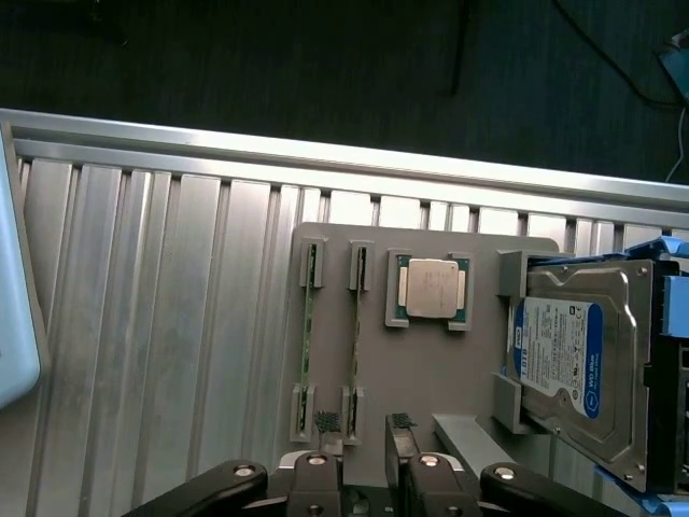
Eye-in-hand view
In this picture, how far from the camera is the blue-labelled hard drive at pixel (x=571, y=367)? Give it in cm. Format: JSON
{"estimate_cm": 23.6}
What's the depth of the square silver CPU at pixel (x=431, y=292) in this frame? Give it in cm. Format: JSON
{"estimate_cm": 31.4}
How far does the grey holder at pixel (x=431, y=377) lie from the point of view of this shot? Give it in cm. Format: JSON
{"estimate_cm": 32.5}
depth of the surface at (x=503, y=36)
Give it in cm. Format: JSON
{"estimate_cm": 125.3}
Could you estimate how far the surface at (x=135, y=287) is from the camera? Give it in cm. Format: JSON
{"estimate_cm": 33.1}
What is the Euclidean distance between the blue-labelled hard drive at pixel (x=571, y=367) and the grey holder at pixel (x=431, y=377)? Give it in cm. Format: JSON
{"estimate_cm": 11.2}
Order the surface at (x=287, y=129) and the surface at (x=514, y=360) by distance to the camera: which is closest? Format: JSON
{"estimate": "surface at (x=514, y=360)"}
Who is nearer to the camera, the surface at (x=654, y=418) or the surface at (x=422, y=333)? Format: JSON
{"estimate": "surface at (x=654, y=418)"}
